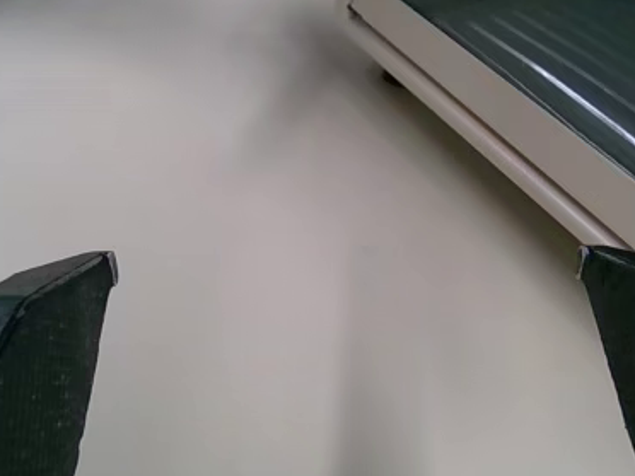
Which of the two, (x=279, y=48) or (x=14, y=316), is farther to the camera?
(x=279, y=48)

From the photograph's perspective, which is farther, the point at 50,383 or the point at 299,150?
the point at 299,150

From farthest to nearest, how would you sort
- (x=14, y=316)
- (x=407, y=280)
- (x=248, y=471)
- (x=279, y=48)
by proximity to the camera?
(x=279, y=48) → (x=407, y=280) → (x=248, y=471) → (x=14, y=316)

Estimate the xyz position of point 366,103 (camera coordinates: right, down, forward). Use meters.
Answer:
(0.021, -0.059, 0.292)

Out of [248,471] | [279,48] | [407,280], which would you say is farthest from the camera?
[279,48]

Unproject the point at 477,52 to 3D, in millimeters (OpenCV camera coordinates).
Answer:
(56, -66, 235)

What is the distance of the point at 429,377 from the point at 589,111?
0.124m

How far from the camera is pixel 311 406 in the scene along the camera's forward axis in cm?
17.8

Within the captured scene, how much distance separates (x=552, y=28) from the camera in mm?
313

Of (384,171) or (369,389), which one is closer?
(369,389)

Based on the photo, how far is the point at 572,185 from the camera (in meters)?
0.213

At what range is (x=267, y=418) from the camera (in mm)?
172

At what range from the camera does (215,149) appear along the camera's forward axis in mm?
250

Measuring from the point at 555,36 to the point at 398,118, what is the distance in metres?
0.087

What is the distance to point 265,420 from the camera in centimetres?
17.2

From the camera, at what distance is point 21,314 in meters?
0.073

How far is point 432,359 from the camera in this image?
199 millimetres

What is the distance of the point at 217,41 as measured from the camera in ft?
1.015

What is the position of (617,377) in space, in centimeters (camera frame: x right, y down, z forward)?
(4.2, 1.9, 9.4)

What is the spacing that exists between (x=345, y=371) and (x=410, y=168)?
0.103 meters

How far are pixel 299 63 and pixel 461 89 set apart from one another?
93 millimetres

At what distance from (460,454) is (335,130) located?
0.143 m

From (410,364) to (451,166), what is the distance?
0.102m
